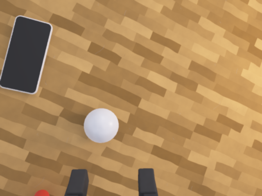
* **estimated 3D distance, the ball at x=101, y=125 to the phone at x=25, y=55:** 20 cm
* **the phone at x=25, y=55 range from camera:** 44 cm
* **which farther the ball at x=101, y=125 or point x=250, y=19:** Point x=250, y=19
* **viewer distance to point x=48, y=31:** 45 cm
* **point x=21, y=49 ↔ point x=111, y=112 distance:** 21 cm
